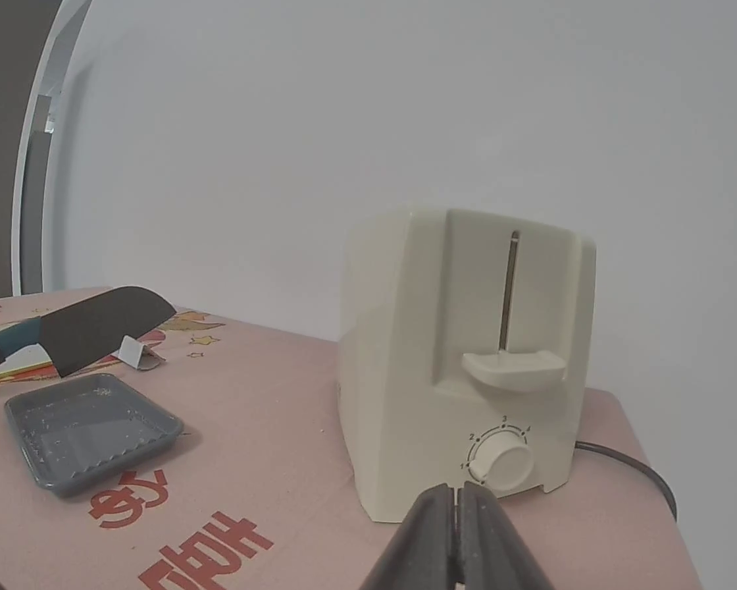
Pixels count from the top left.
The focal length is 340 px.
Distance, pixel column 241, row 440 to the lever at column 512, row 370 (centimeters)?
20.0 cm.
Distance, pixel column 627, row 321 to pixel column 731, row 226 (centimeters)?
16.6 cm.
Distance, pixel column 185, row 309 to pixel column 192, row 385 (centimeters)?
39.4 cm.
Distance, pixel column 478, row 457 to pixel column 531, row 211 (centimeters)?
30.1 cm.
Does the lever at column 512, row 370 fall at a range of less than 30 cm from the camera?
Yes.
